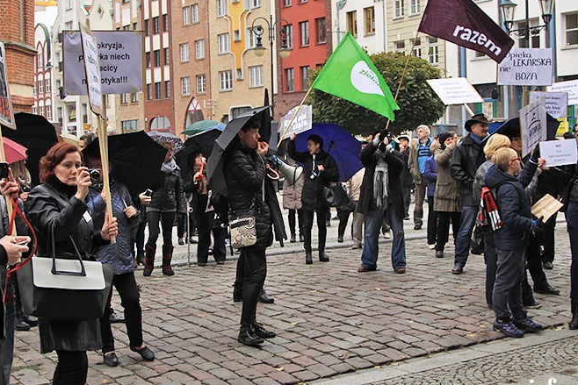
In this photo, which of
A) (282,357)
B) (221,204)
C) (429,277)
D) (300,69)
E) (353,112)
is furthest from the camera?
(300,69)

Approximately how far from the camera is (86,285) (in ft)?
14.9

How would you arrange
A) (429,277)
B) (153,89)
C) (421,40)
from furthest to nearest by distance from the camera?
(153,89), (421,40), (429,277)

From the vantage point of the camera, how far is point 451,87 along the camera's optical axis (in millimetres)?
13773

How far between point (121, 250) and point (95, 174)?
1.63m

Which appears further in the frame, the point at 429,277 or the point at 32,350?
the point at 429,277

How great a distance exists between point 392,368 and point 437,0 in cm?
544

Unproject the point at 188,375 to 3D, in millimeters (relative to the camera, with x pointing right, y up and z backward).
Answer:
(-762, -1389, -6273)

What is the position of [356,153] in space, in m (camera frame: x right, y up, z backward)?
(1.06, 0.61, -13.02)

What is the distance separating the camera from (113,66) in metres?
10.3

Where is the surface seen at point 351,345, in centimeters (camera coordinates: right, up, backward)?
(53, -131, -708)

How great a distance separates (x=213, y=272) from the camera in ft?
37.8

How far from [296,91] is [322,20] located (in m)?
5.23

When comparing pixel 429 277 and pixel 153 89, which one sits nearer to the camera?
pixel 429 277

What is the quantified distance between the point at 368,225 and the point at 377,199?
1.24 feet

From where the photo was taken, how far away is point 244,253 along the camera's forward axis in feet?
23.8

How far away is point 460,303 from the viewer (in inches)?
346

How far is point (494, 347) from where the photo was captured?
7.04 meters

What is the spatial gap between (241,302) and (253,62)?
2012 inches

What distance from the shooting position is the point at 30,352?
702 centimetres

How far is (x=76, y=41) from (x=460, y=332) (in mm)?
5699

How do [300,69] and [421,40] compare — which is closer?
[421,40]

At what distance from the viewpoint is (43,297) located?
4.46 meters
